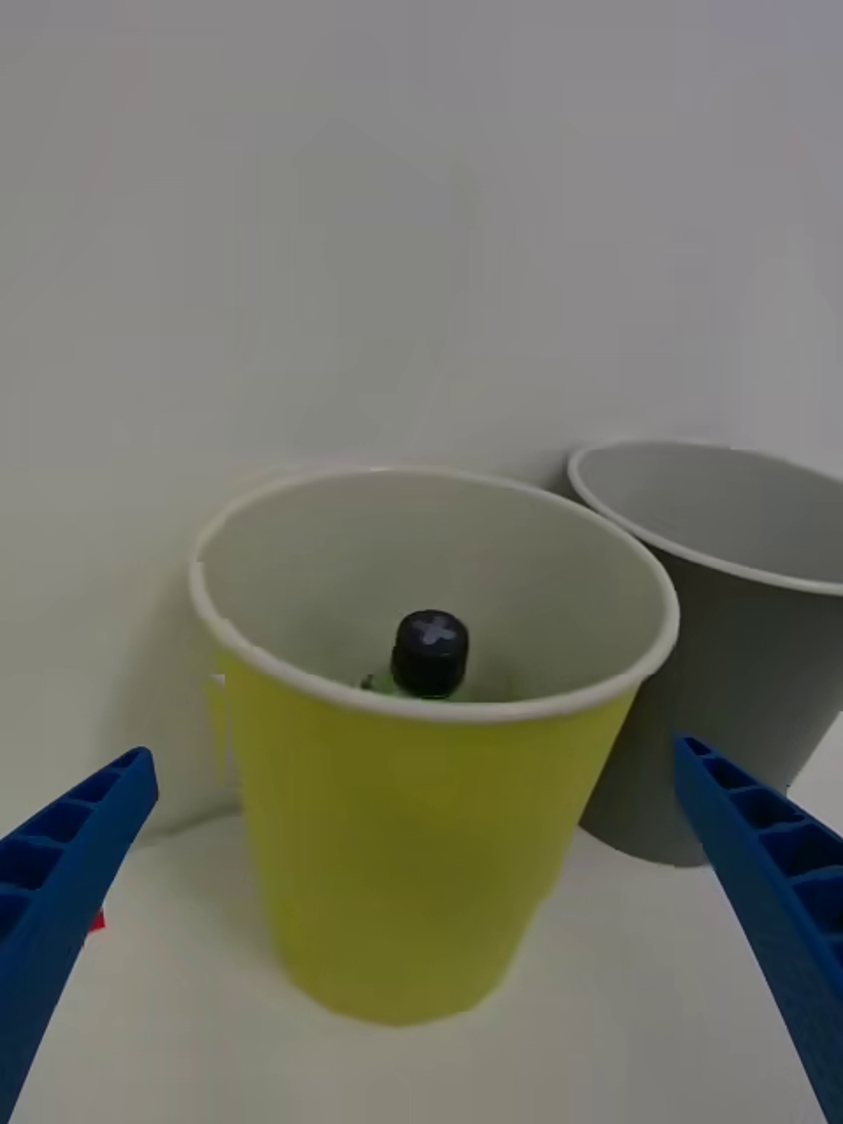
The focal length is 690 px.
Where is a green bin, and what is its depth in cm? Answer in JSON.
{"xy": [413, 861], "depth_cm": 26.8}
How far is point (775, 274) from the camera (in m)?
0.468
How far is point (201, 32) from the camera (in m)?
0.263
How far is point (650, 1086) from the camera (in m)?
0.330
